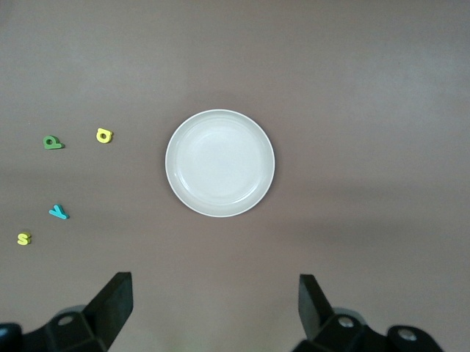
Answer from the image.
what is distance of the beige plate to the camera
21.1 inches
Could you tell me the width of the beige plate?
7.8 inches
